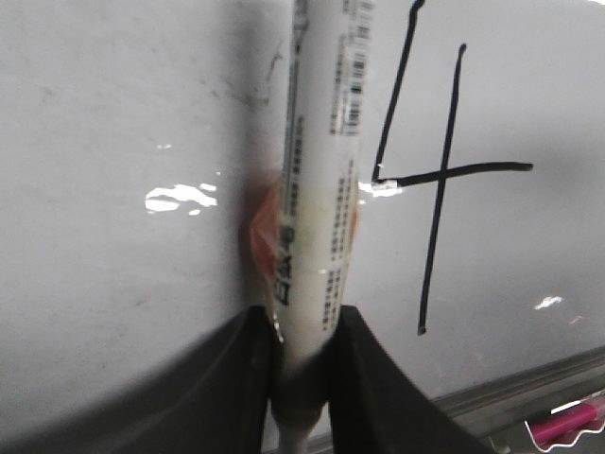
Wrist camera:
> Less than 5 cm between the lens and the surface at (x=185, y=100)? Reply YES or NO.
NO
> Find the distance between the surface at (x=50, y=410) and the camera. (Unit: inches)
Roughly 4.3 in from the viewpoint.
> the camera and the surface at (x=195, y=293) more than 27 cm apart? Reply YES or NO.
NO
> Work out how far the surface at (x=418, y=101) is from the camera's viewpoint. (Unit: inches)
Looks like 5.6 in.
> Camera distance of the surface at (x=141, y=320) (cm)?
I'd estimate 11.5 cm.
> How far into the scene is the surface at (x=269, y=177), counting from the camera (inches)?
The depth is 4.9 in.
